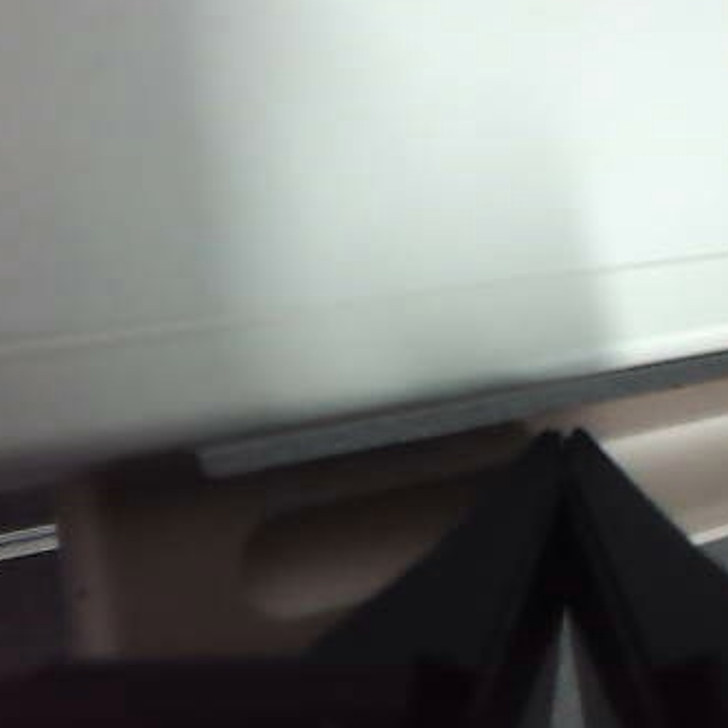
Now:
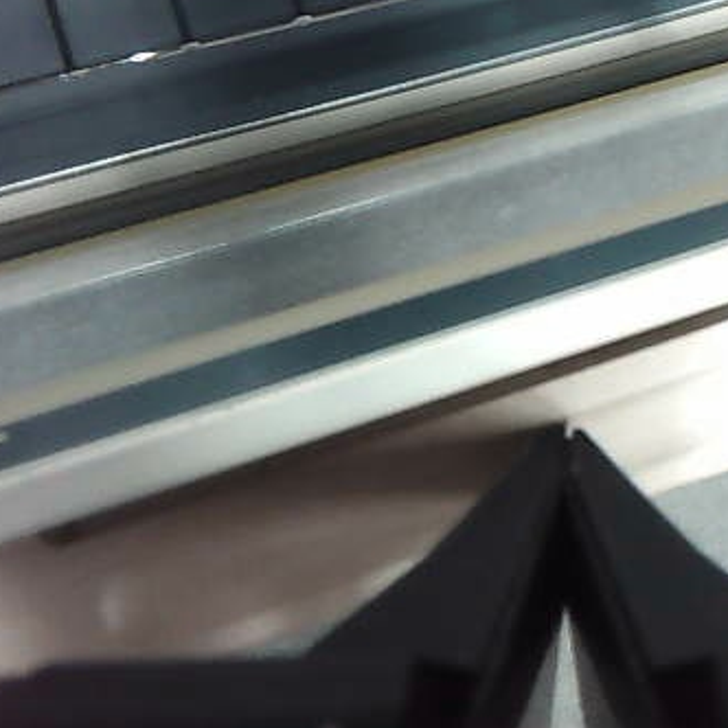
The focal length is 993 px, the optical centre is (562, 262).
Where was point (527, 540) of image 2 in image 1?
on the gripper
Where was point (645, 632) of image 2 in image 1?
on the gripper
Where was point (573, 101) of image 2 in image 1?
hidden
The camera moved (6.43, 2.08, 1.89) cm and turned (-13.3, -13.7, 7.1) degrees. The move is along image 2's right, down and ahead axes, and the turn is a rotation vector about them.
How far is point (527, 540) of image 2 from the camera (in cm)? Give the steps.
Same point in image 1: it moves with the camera, so can't triangulate
Estimated depth ≈ 9.8 cm
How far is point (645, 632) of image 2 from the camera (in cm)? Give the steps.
Same point in image 1: it moves with the camera, so can't triangulate
Estimated depth ≈ 8.2 cm
